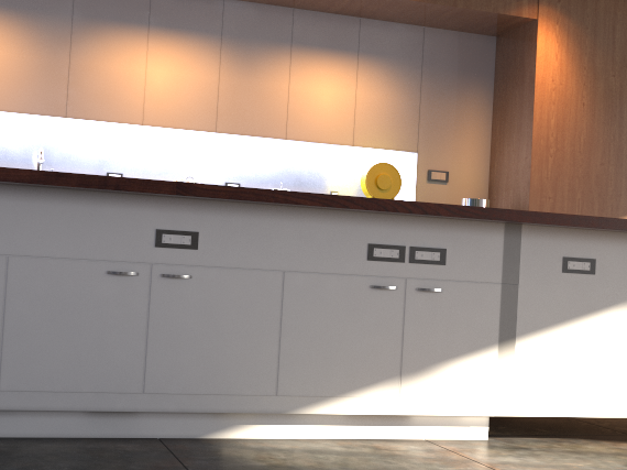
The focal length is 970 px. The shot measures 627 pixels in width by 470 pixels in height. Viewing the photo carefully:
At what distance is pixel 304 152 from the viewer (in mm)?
6866

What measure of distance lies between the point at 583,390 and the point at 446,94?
3.23 metres

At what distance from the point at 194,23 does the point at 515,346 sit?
3362 mm

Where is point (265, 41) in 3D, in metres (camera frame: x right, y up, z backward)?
(-0.32, 1.30, -6.54)

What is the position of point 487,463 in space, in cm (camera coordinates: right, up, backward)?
(64, -83, -357)

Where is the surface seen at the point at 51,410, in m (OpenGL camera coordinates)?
(-0.95, -0.63, -3.49)

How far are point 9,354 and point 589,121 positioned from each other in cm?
455

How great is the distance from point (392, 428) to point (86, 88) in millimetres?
3286

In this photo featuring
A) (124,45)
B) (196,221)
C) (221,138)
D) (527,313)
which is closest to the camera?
(196,221)

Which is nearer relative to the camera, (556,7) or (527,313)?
(527,313)

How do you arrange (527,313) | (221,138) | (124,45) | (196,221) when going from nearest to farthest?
(196,221) < (527,313) < (124,45) < (221,138)

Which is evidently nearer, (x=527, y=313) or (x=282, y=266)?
(x=282, y=266)

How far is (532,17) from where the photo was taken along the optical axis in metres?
6.58

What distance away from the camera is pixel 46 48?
6075mm

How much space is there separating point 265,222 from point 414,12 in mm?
3286

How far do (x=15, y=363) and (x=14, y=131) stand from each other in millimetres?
3126

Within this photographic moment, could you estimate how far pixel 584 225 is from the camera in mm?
4078

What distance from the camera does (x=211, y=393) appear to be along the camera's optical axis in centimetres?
368

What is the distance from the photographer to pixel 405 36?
6874mm

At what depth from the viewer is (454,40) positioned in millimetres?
6996

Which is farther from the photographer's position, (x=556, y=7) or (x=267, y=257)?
(x=556, y=7)

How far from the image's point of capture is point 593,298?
13.9 ft

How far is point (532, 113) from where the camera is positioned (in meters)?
6.56
